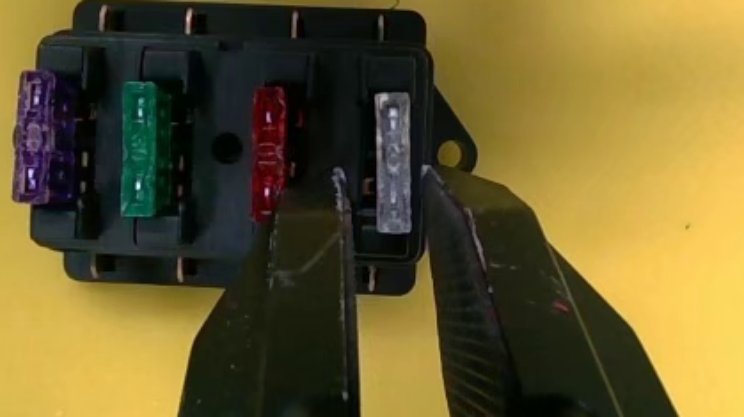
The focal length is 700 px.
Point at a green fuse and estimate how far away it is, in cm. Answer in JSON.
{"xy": [148, 132], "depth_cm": 11.2}
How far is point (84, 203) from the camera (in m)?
0.116
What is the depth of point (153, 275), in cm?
12.2
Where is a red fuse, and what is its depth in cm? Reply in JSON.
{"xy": [270, 102], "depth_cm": 11.1}
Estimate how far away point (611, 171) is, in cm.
13.0
